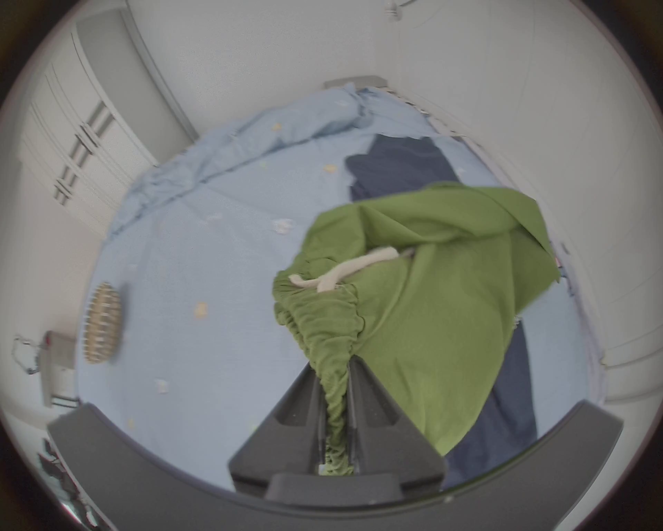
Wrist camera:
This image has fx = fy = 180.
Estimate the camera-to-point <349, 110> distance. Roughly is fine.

45 centimetres

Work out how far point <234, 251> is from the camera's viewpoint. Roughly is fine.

34 centimetres

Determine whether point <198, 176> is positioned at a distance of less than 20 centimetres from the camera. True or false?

false

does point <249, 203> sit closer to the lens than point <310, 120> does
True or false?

true

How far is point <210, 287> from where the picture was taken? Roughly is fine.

31 centimetres

